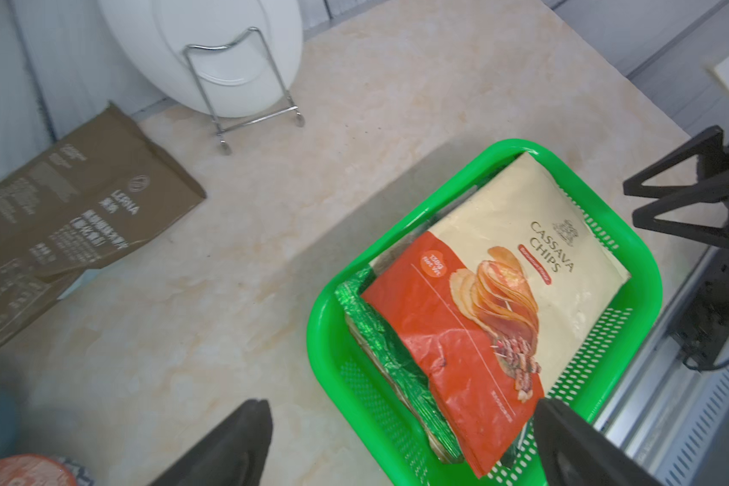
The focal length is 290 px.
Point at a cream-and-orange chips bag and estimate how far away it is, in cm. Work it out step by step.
Position in the image: (493, 296)
Opposite edges: (434, 225), (557, 378)
Apparent size = sqrt((557 - 434)**2 + (378 - 225)**2) = 196 px
Real size ~ 18.8 cm
Depth = focal length * real size / apparent size = 290 * 18.8 / 196 = 27.8 cm
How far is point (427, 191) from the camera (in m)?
0.43
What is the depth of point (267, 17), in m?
0.34
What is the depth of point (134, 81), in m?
0.40
